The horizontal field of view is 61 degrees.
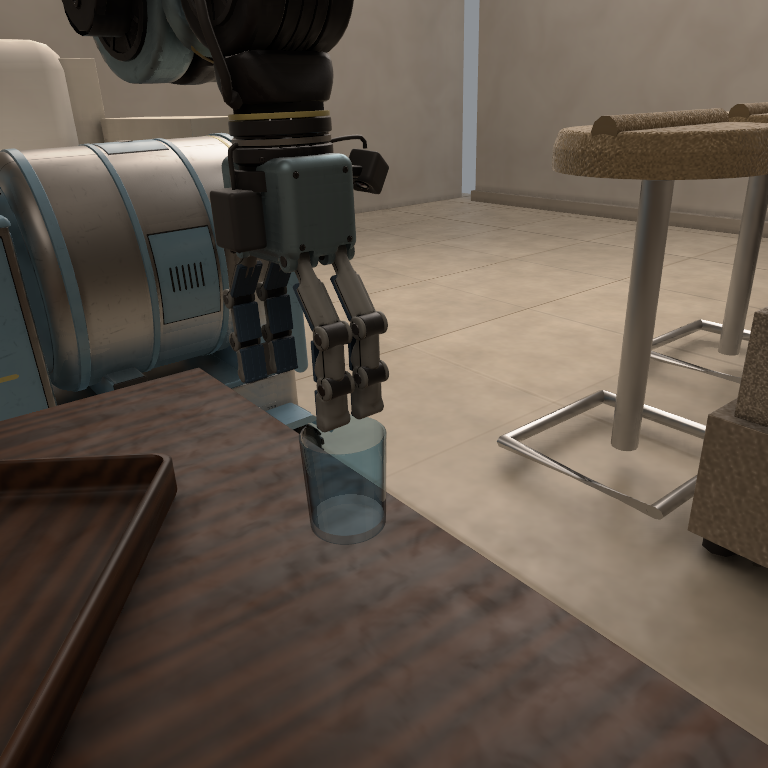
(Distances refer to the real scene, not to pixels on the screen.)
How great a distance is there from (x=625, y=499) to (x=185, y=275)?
2.945 feet

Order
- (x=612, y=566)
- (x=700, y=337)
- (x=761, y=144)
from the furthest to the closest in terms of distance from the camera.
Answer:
(x=700, y=337) > (x=612, y=566) > (x=761, y=144)

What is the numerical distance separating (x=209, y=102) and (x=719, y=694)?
395.9 cm

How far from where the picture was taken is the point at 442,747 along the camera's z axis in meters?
0.362

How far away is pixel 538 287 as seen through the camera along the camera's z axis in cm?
278.3

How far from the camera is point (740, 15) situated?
3402 millimetres

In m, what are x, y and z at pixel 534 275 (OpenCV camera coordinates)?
(0.680, -0.491, 2.970)

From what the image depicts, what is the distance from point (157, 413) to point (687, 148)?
0.861 metres

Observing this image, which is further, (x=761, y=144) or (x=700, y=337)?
(x=700, y=337)

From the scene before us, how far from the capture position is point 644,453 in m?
1.479

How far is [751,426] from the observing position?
98.9cm

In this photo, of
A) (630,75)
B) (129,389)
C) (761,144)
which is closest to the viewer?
(129,389)

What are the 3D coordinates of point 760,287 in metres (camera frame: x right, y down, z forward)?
(1.532, -0.393, 2.673)

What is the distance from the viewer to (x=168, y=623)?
45.6 centimetres

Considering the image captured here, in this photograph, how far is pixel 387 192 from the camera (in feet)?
16.071

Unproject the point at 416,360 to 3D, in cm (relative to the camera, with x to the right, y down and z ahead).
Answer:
(10.1, -7.3, 205.1)

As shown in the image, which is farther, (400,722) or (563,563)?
(563,563)

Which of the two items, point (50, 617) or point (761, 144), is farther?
point (761, 144)

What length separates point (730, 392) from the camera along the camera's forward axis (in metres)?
1.760

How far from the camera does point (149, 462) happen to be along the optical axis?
1.958 feet

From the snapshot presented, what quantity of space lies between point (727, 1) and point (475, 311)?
2.435 metres

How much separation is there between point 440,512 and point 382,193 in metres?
3.950

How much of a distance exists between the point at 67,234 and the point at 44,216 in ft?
0.132
